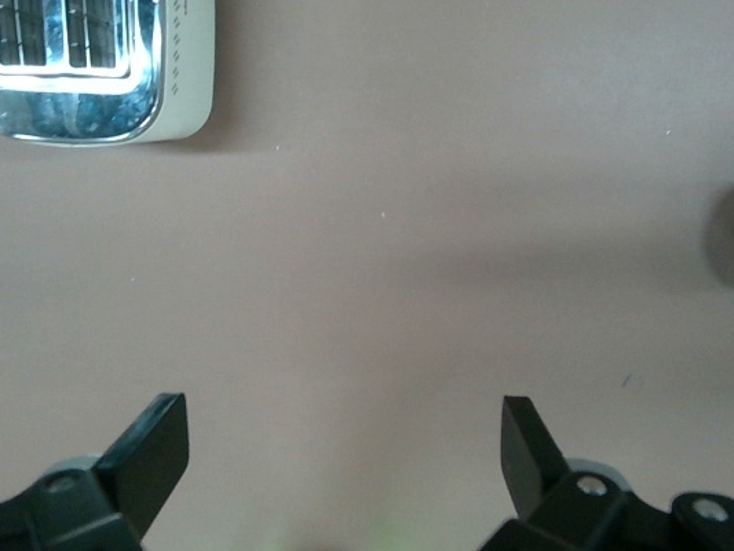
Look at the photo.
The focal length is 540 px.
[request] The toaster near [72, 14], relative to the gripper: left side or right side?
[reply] Left.
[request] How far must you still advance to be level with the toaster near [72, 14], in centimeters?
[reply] Approximately 26.5 cm.
